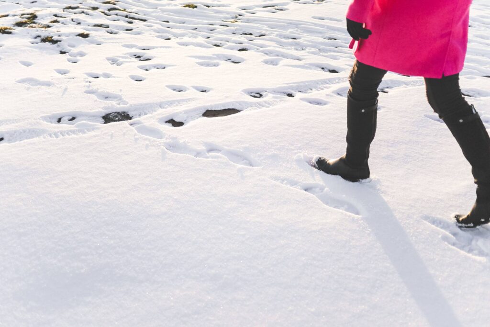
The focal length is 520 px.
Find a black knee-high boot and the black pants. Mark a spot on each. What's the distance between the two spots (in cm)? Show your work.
Black knee-high boot: at (354, 142), depth: about 249.1 cm
Black pants: at (434, 89), depth: about 220.1 cm
Offset in the image plane: about 34.7 cm
Depth offset = 249.1 - 220.1 = 29.0 cm
Total distance = sqrt(offset in the image plane^2 + depth offset^2) = sqrt(34.7^2 + 29.0^2) = 45.2 cm
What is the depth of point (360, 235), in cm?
222.3
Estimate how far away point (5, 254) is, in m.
2.098
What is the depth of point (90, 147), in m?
2.824
